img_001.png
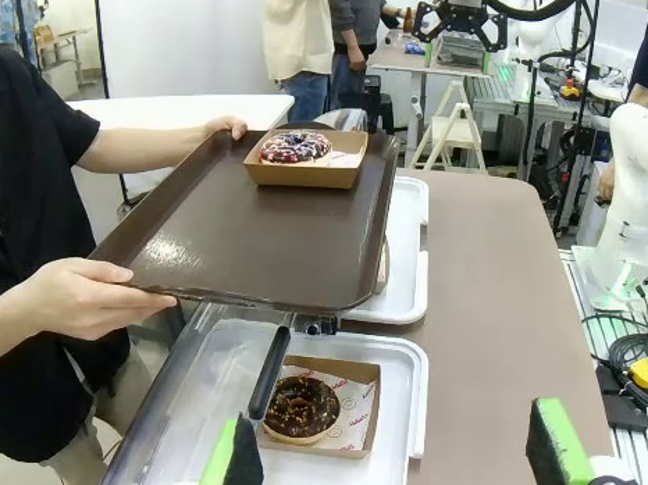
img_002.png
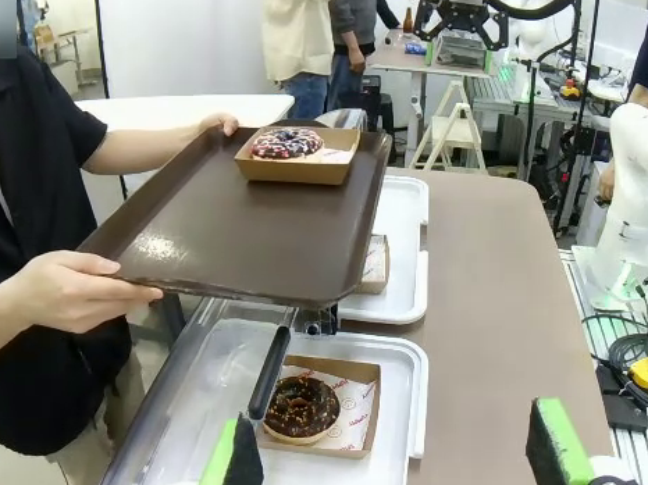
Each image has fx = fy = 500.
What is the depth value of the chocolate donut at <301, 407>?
Depth: 556 mm.
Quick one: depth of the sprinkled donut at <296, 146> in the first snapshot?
It's about 646 mm away.
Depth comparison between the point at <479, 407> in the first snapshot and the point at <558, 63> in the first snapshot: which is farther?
It would be the point at <558, 63> in the first snapshot.
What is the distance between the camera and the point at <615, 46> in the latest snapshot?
The camera is 2060 mm from the point at <615, 46> in the latest snapshot.
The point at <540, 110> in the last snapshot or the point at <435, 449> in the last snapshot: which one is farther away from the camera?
The point at <540, 110> in the last snapshot, it's more distant.
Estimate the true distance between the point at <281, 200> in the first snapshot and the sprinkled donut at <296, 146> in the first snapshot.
About 86 mm apart.
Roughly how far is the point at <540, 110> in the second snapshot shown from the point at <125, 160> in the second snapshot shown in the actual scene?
Best guess: 1841 mm.
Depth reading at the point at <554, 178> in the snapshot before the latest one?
2505 mm from the camera.
